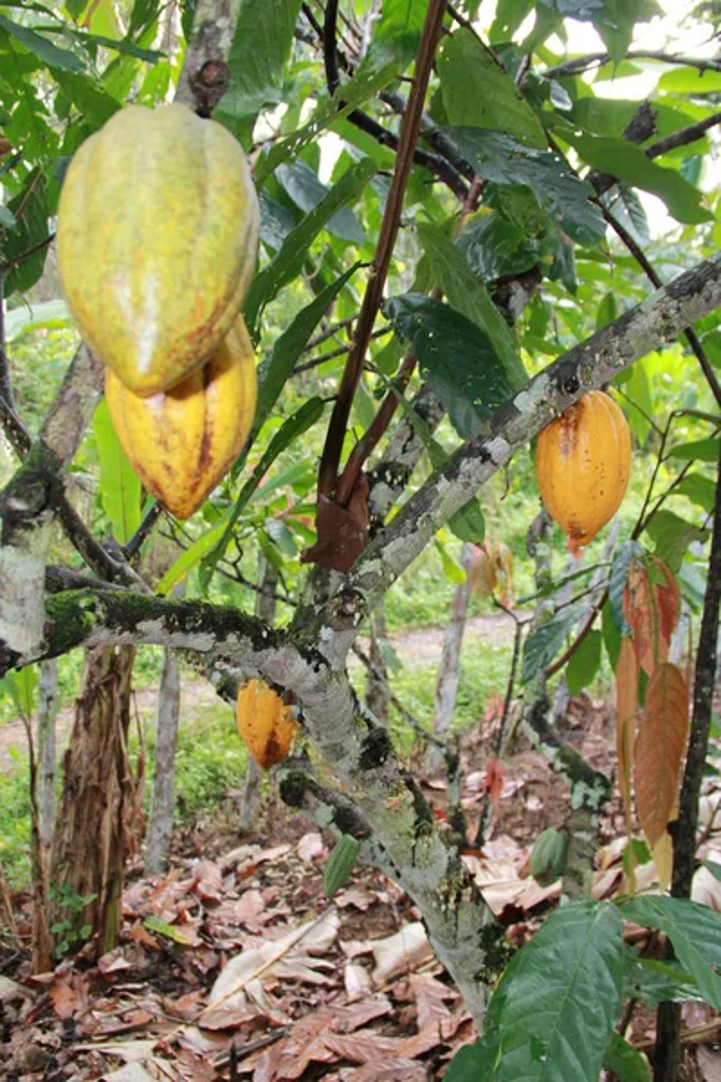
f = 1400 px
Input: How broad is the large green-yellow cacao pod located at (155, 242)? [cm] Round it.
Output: 12 centimeters
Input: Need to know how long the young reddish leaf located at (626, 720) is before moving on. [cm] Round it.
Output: 22 centimeters
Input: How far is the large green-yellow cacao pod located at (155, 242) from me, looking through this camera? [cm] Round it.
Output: 87 centimeters
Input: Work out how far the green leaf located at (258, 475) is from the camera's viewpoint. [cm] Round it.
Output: 131 centimeters
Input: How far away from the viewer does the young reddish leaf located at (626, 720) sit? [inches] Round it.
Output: 62 inches
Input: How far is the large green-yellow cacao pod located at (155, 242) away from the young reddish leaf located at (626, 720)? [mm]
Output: 904 millimeters
